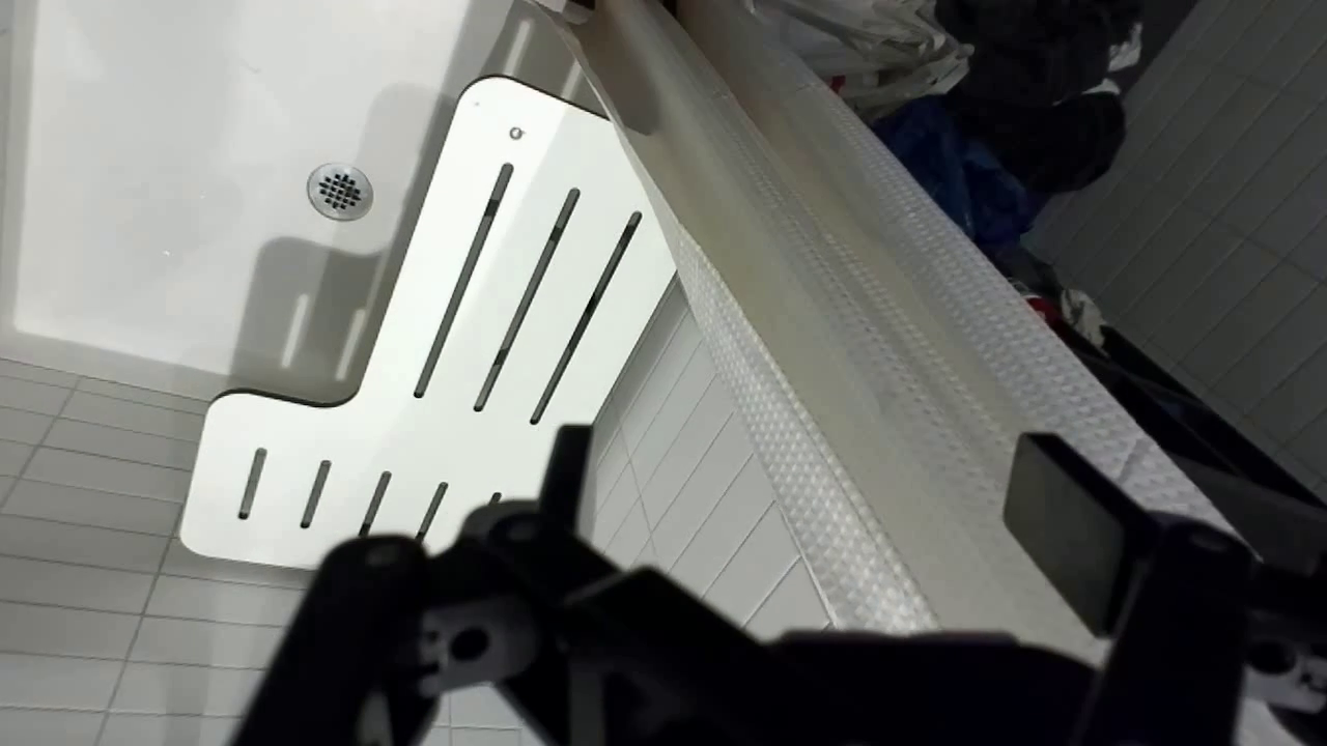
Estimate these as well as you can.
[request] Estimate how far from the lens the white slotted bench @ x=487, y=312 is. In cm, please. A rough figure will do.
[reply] Looks like 105 cm.
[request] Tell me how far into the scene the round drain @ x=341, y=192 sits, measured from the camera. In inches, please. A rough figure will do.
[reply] Roughly 55 in from the viewpoint.
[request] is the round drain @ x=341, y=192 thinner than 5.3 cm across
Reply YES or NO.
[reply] NO
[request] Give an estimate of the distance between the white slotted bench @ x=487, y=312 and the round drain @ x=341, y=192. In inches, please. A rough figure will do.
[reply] Just about 22 in.
